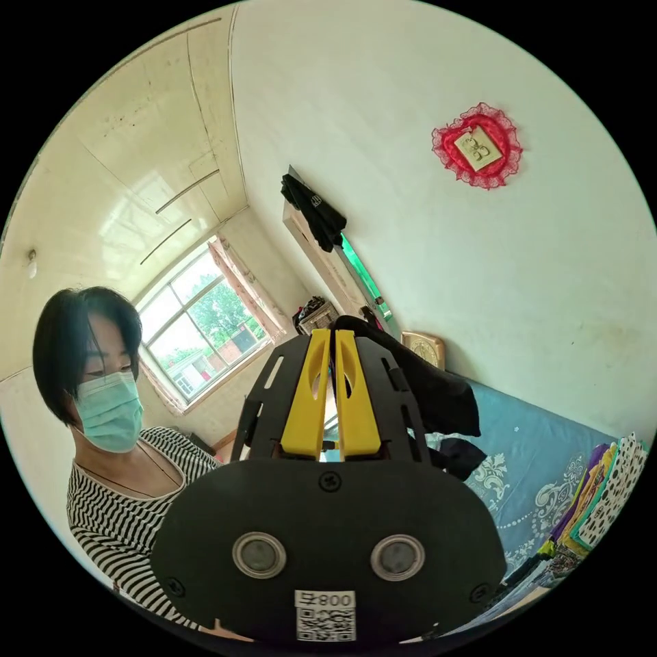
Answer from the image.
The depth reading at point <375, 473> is 2 inches.
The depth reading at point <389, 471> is 2 inches.
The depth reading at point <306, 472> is 2 inches.
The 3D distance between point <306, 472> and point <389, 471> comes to 1 inch.
